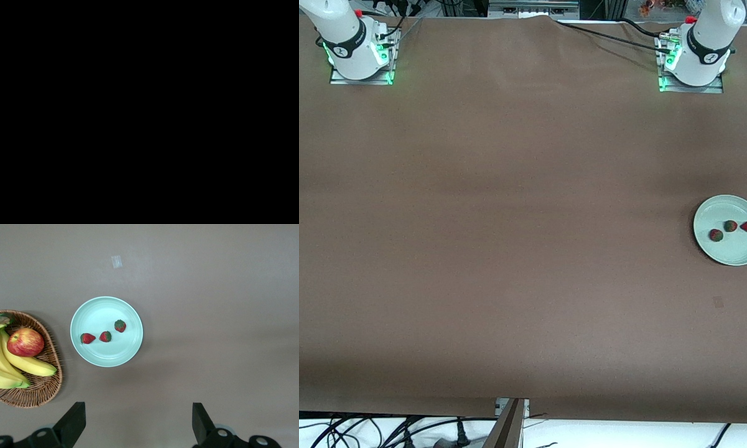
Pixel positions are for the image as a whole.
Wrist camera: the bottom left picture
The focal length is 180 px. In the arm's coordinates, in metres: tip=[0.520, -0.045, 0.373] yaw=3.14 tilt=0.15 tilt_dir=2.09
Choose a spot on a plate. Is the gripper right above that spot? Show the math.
Plate: at (100, 313)
Spot straight below the gripper: (137, 332)
Gap right in the picture ≈ -0.102 m
Gap up in the picture ≈ 0.058 m
Picture right, in the arm's axes = (cos(yaw), sin(yaw)) = (cos(3.14), sin(3.14)) = (-1.000, 0.002)
Picture up, in the arm's axes = (-sin(yaw), cos(yaw)) = (-0.002, -1.000)
Move = gap right * picture right + gap up * picture up = -0.102 * (-1.000, 0.002) + 0.058 * (-0.002, -1.000) = (0.102, -0.058) m
New position = tip + move = (0.520, -0.045) + (0.102, -0.058) = (0.622, -0.103) m
Distance to move = sqrt(0.102^2 + (-0.058)^2) = 0.117 m
Lined up (within 0.02 m)? 0.117 >= 0.02, so no
